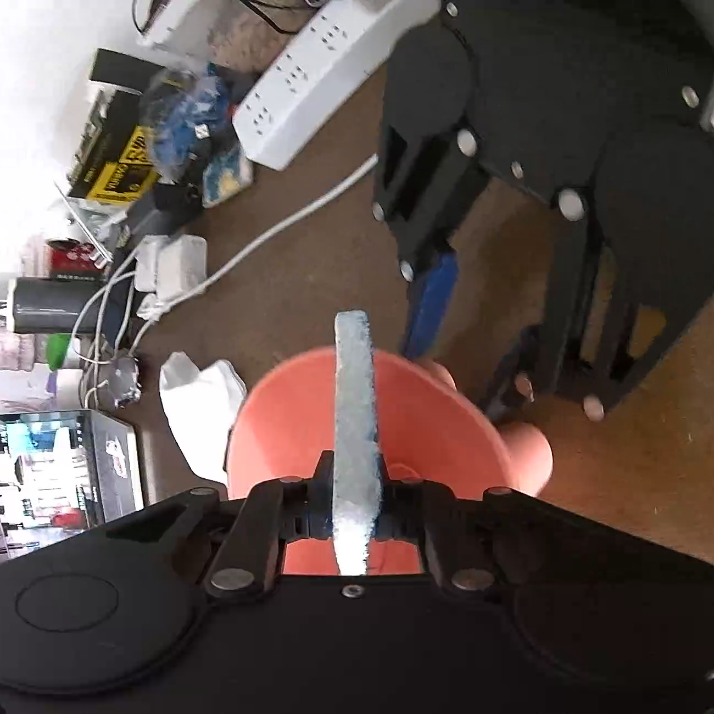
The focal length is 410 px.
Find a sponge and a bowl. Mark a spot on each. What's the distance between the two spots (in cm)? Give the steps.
Sponge: pixel (355, 396), depth ≈ 11.1 cm
Bowl: pixel (289, 429), depth ≈ 17.7 cm
Gap in the image plane ≈ 3.5 cm
Depth gap = 17.7 - 11.1 = 6.6 cm
Total distance = √(gap in the image plane² + depth gap²) = √(3.5² + 6.6²) = 7.5 cm
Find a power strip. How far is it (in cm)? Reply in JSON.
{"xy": [311, 83], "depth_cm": 22.4}
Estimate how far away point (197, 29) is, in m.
0.230
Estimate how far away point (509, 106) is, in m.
0.091
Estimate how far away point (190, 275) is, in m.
0.343
